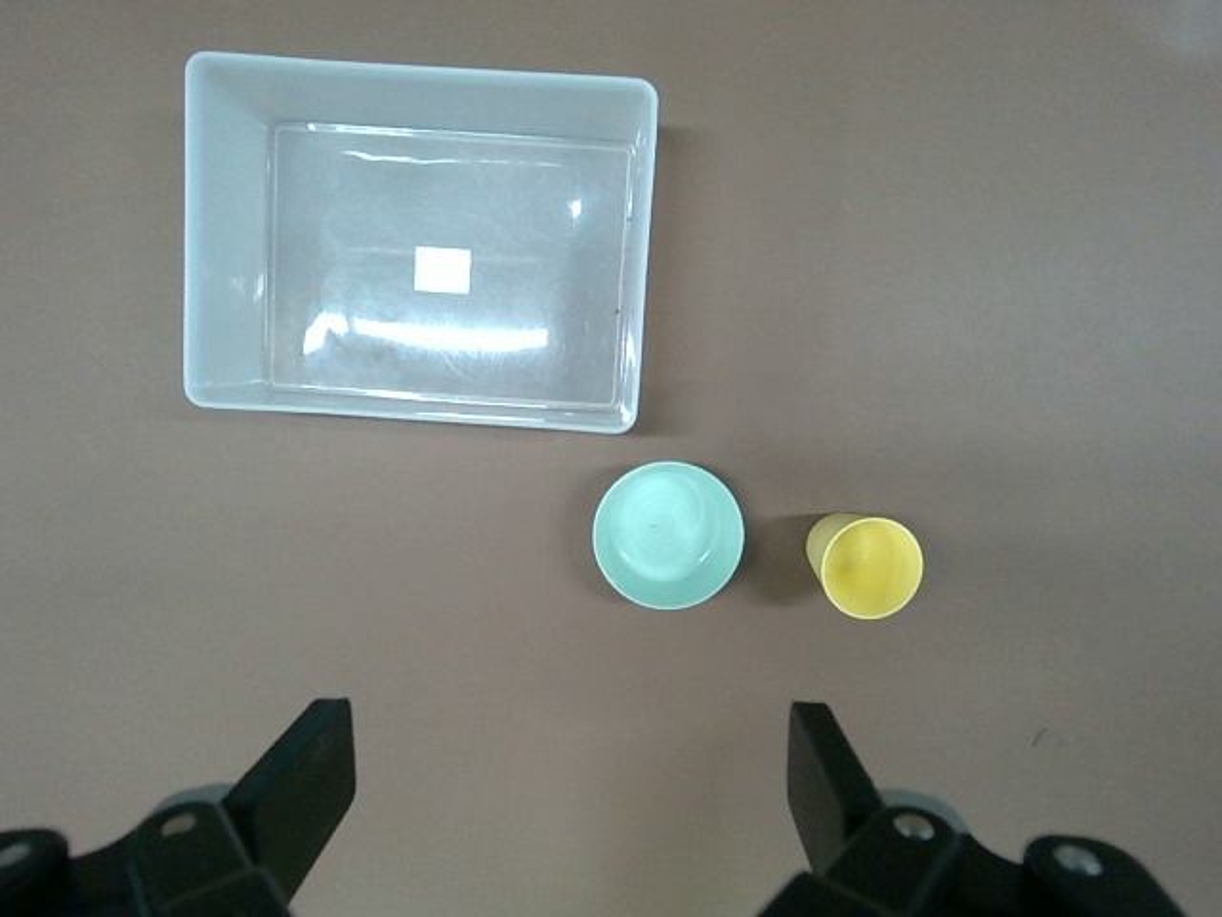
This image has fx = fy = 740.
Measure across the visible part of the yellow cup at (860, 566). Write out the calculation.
Actual size ≈ 8.2 cm
Edges: (812, 566), (923, 566)
Size in the image = 923 - 812 = 111 px
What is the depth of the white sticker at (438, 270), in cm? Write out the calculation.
Actual size ≈ 4.4 cm
Edges: (415, 270), (468, 270)
Size in the image = 468 - 415 = 53 px
Depth = focal length * actual size / size in the image = 740 * 4.4 / 53 = 61.4 cm
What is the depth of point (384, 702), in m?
0.648
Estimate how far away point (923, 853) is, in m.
0.098
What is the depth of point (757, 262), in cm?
60.7
